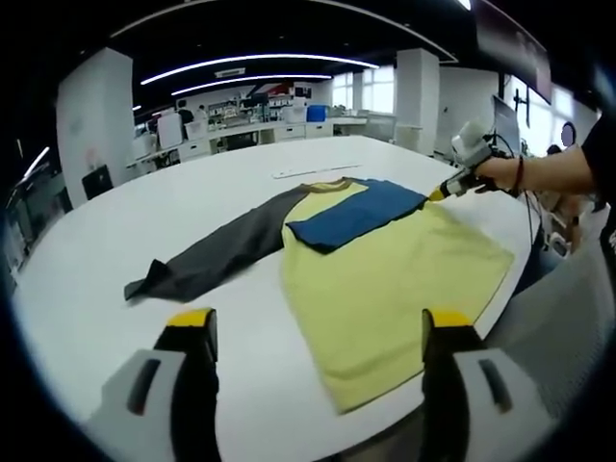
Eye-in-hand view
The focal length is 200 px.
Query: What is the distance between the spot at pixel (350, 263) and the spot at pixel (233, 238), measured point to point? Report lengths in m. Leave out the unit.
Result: 0.192
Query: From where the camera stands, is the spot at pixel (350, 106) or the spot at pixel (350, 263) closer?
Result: spot at pixel (350, 263)
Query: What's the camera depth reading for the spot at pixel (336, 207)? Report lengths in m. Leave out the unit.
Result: 0.393
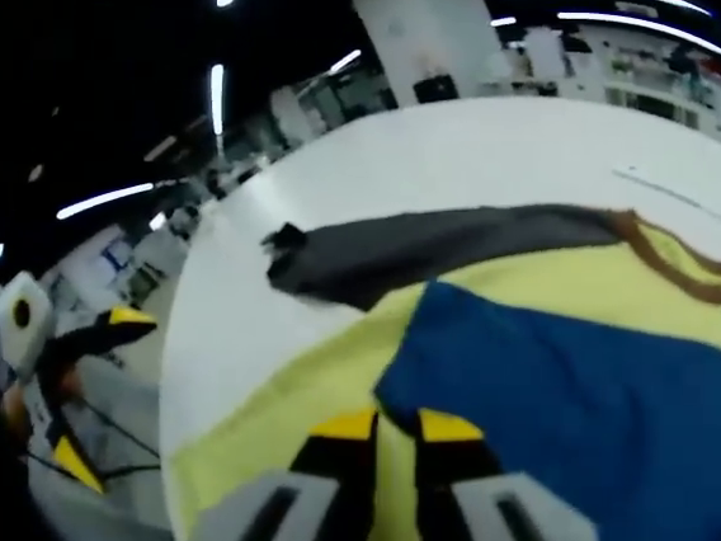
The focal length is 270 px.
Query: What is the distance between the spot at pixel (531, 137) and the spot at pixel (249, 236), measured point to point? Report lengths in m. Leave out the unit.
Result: 0.537
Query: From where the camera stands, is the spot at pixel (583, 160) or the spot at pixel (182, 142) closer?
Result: spot at pixel (583, 160)
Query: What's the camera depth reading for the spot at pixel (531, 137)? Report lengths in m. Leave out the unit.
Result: 0.344
